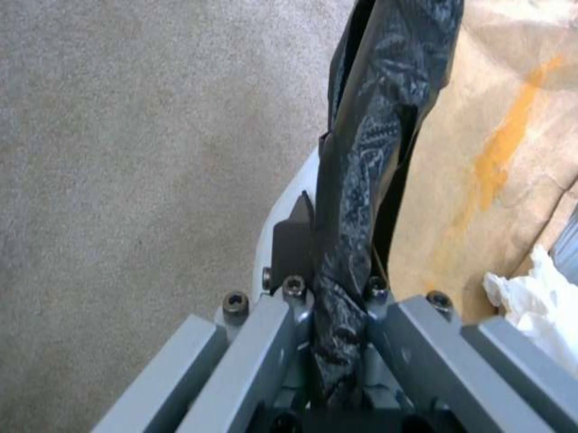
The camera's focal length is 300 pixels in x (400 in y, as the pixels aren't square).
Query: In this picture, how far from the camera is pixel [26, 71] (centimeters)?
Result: 33.4 centimeters
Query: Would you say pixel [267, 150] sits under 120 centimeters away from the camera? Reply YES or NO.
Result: YES
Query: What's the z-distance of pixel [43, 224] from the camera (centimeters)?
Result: 32.5 centimeters
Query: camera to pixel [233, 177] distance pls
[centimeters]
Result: 45.0 centimeters
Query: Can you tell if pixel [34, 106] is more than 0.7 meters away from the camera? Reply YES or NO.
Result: NO
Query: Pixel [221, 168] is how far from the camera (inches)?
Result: 17.4 inches
